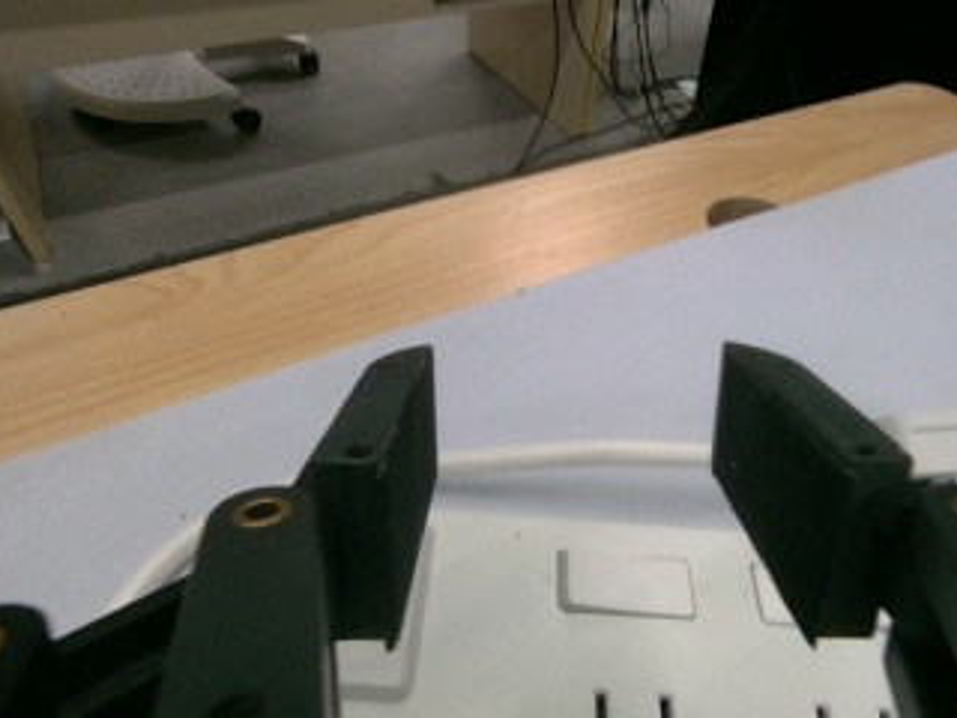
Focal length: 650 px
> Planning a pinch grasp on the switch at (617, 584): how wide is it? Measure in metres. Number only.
0.012
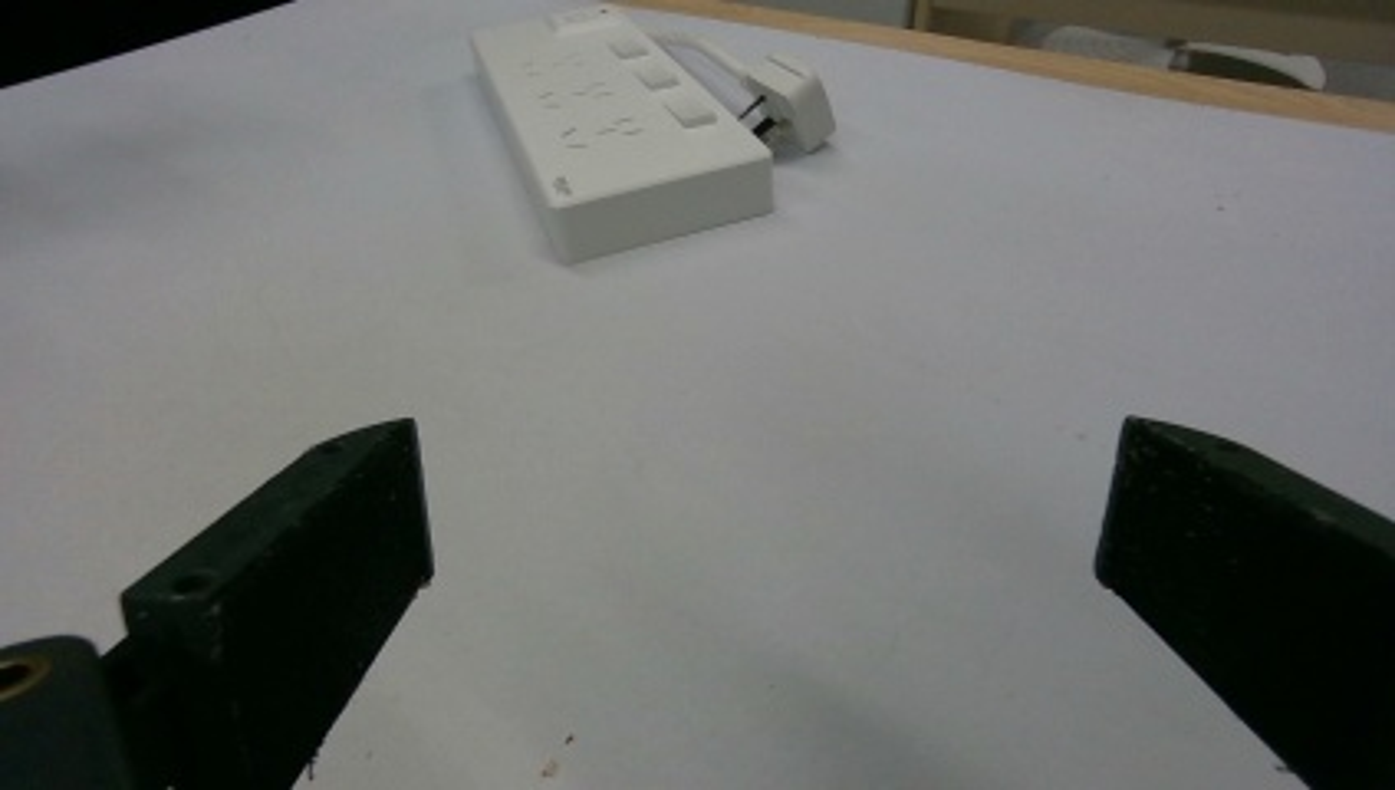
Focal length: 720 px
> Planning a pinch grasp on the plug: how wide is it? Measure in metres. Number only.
0.025
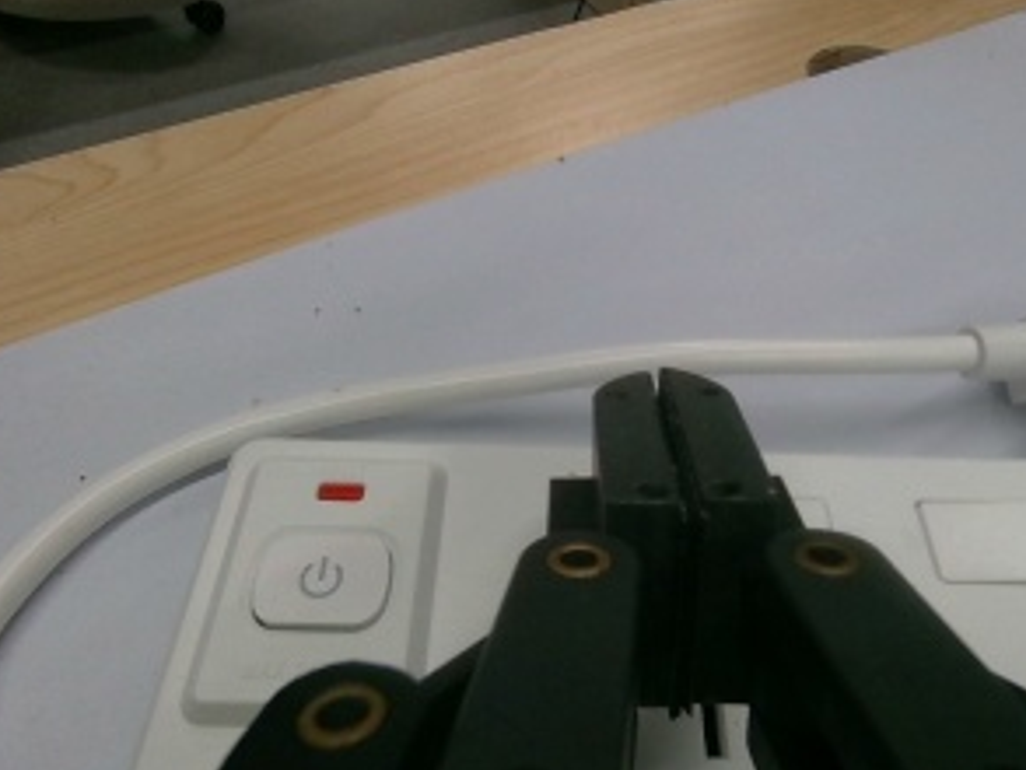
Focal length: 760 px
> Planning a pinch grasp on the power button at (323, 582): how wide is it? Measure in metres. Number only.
0.018
